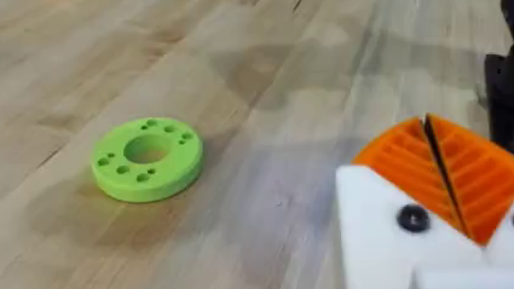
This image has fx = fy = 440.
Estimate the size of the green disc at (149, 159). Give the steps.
Actual span ≈ 8.6 cm
Edge pixels: (91, 159), (201, 159)
Span in pixels = 201 − 91 = 110 px
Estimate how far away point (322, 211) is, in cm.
35.6
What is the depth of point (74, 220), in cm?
33.0
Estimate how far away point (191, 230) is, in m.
0.332
